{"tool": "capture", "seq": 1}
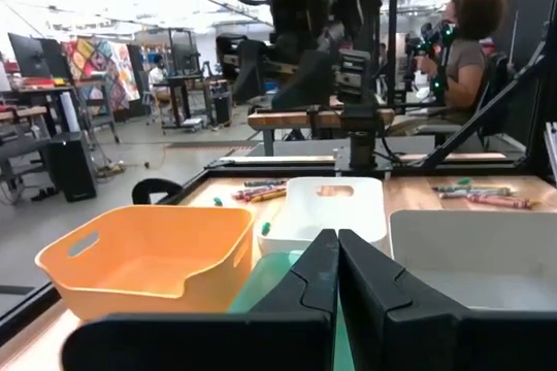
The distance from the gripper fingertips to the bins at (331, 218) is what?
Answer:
Roughly 41.2 centimetres.
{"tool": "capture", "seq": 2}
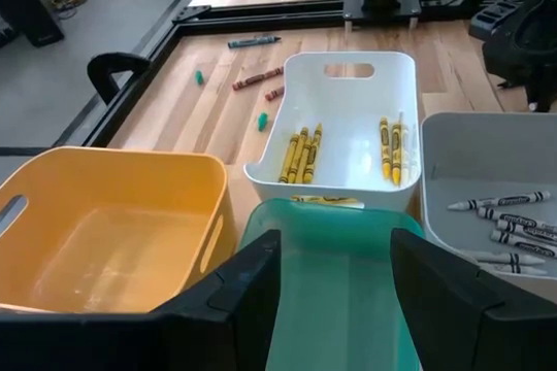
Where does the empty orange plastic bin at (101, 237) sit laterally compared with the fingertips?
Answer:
Left: 22.0 centimetres.
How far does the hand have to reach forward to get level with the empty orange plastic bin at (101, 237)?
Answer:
Roughly 20.1 centimetres.
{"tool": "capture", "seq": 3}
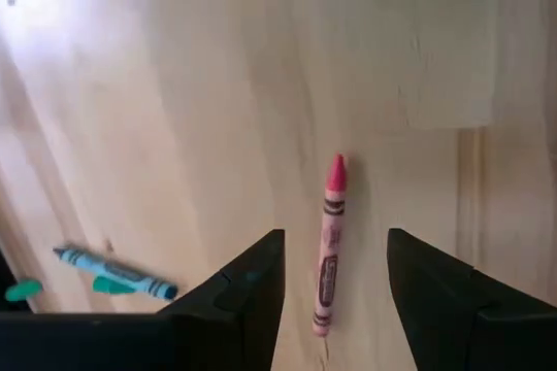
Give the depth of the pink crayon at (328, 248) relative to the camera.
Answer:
Roughly 14.5 centimetres.
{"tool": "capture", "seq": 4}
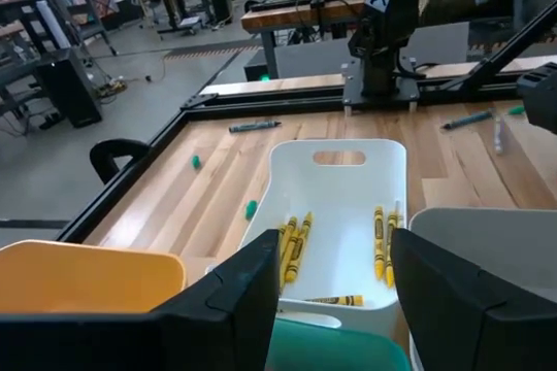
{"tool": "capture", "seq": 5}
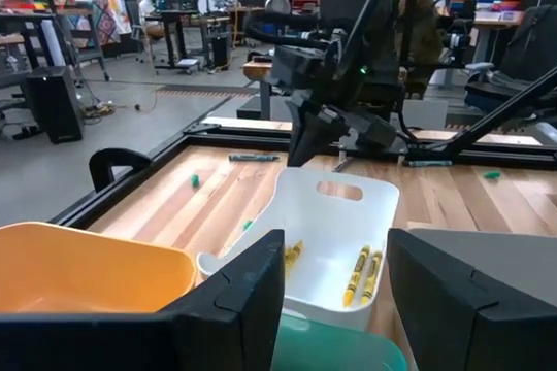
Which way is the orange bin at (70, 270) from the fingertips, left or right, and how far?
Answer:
Left: 23.1 centimetres.
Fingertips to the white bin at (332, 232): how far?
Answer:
Roughly 31.1 centimetres.
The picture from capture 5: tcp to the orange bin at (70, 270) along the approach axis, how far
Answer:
Roughly 16.4 centimetres.
